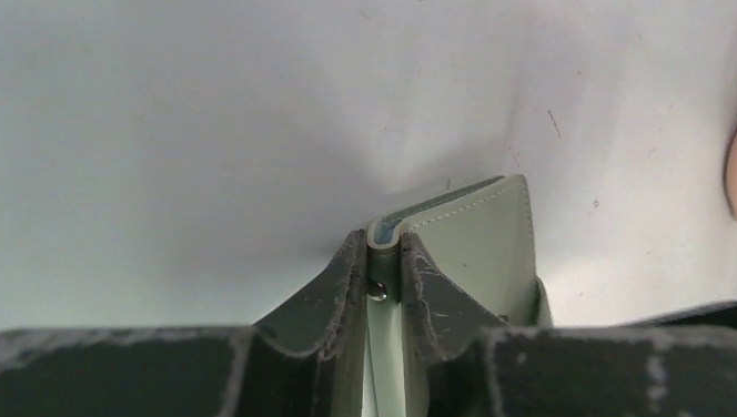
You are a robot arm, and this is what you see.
From the lens, the point at <432, 143> is about 6 in away.
From the lens, the point at <454, 70> is about 6 in away.
From the lens, the point at <502, 301> is about 8 in away.
From the lens, the point at <424, 136> is about 6 in away.
From the lens, the point at <472, 229> is about 7 in away.
From the lens, the point at <480, 236> is about 7 in away.
The camera sees the point at <552, 54> at a depth of 8 in.
